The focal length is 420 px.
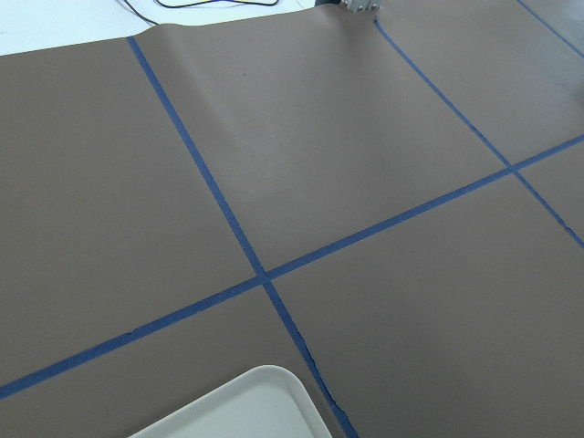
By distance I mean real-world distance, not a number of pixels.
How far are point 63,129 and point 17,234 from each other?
0.139 metres

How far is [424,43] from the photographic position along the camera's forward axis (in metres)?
0.724

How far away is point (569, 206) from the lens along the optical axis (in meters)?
0.580

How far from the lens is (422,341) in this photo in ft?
1.403

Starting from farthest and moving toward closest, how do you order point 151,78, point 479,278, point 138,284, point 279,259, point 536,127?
1. point 536,127
2. point 151,78
3. point 479,278
4. point 279,259
5. point 138,284

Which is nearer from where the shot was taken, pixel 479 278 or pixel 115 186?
pixel 115 186

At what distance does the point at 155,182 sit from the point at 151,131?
0.074 meters

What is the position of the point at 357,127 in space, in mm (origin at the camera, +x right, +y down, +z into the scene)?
(88, -128, 577)

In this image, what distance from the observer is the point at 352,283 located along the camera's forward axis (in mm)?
447

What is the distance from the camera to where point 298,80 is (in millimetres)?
603

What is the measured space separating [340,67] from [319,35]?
3.11 inches

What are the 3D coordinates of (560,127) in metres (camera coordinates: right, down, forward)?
(0.429, -0.151, 0.676)

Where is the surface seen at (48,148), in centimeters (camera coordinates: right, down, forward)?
(-26.4, -7.9, 45.8)

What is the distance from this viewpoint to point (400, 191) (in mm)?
531

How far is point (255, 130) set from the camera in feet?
1.756

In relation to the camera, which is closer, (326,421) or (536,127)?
(326,421)

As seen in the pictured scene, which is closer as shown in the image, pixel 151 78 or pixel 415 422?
pixel 415 422

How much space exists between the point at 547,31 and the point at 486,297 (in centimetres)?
66.2

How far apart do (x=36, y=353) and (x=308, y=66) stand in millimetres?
496

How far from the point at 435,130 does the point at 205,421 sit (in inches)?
18.84

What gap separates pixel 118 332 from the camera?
372mm

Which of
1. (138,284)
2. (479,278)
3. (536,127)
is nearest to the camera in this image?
(138,284)

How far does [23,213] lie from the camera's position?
0.413 metres
